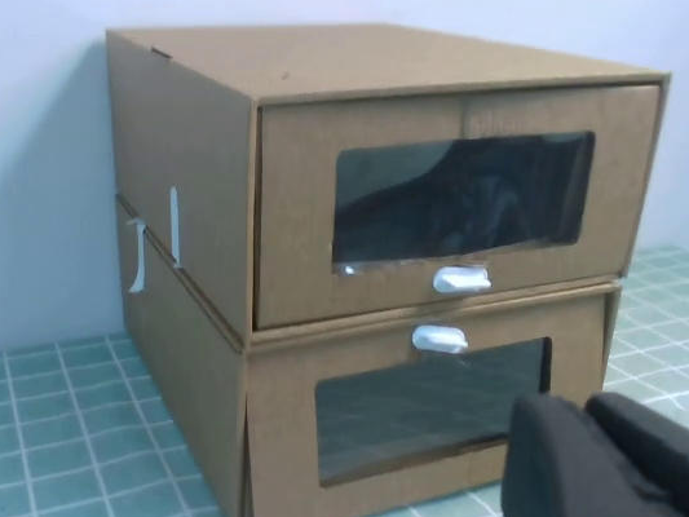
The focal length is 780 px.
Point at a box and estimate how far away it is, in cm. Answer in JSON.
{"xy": [332, 172], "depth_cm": 40.5}
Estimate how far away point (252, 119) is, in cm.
37.6
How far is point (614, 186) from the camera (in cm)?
48.3
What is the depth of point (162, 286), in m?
0.577
